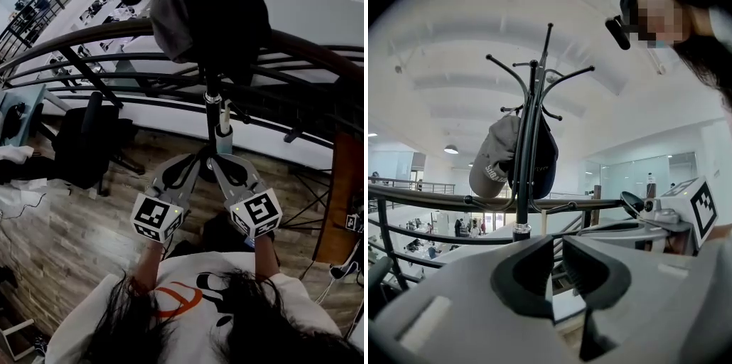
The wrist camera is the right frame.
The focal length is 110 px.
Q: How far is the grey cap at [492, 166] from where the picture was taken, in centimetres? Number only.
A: 24.4
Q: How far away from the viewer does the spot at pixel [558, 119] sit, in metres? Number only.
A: 0.388
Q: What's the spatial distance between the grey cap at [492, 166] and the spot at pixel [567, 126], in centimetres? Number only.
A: 426.0
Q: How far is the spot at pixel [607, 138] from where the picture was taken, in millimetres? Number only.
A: 2375
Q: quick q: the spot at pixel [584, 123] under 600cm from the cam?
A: yes
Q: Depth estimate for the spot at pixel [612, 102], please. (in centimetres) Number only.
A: 212.5
